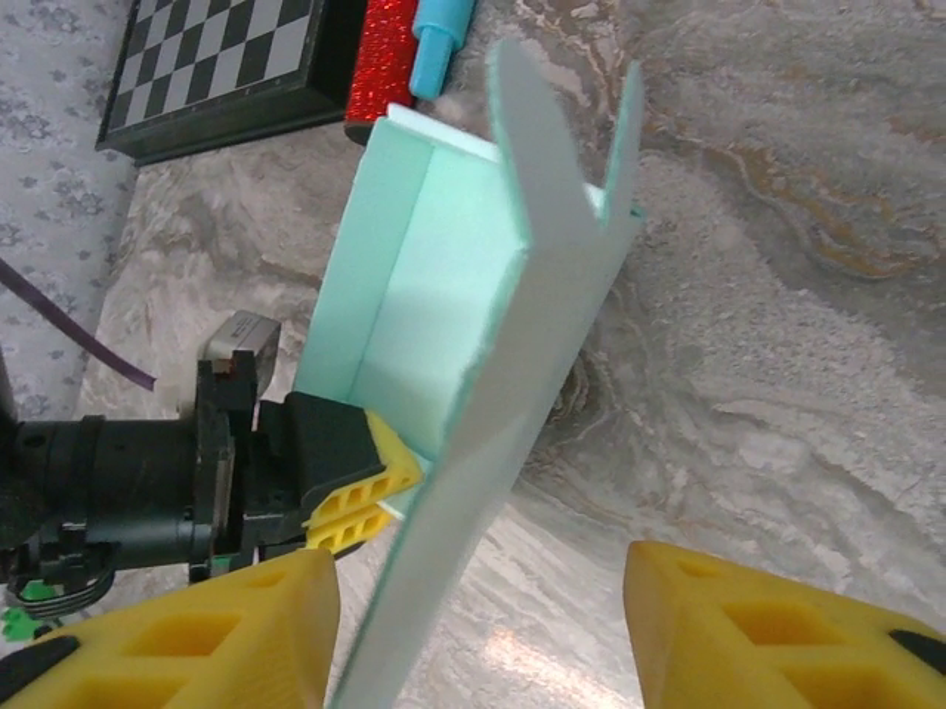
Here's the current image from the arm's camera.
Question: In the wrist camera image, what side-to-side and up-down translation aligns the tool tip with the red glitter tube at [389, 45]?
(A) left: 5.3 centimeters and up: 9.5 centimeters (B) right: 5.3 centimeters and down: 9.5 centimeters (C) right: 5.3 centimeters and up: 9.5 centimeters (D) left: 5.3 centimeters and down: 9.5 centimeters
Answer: A

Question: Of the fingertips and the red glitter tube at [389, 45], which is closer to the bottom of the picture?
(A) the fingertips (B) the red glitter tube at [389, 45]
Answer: A

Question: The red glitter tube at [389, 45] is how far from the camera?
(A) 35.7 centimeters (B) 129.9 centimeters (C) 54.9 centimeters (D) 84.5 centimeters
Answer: A

